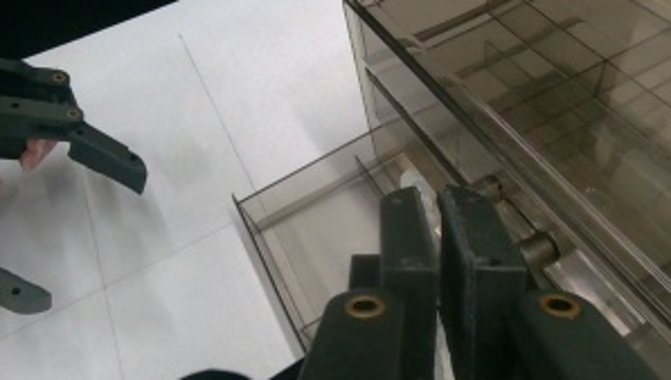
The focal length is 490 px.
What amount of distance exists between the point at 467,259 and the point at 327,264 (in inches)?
6.94

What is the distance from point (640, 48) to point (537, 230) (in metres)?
0.09

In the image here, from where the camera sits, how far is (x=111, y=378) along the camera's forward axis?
238 millimetres

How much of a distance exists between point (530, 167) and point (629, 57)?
8.2cm

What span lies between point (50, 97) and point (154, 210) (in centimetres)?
7.7

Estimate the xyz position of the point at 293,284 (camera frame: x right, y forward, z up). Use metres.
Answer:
(-0.020, 0.246, -0.047)

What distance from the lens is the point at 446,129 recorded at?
0.557ft

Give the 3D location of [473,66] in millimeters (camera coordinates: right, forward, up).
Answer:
(69, 239, 62)

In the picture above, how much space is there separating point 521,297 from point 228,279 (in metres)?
0.20

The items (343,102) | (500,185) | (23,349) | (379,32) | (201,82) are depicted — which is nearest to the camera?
(500,185)

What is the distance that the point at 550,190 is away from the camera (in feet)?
0.42

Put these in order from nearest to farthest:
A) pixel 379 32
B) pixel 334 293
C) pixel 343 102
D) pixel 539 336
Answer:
pixel 539 336 < pixel 379 32 < pixel 334 293 < pixel 343 102

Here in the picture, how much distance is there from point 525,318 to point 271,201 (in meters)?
0.22

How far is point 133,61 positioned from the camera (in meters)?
0.39

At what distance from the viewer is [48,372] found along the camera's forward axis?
0.813ft

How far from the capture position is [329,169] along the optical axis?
28.4 cm

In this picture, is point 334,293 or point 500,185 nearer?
point 500,185

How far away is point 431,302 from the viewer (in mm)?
76

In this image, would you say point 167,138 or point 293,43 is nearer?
point 167,138

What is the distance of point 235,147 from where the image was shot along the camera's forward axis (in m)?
0.31

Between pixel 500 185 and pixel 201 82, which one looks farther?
pixel 201 82

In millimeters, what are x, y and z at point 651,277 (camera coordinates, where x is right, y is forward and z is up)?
(74, 106, -21)

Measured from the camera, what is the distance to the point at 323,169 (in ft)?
0.93
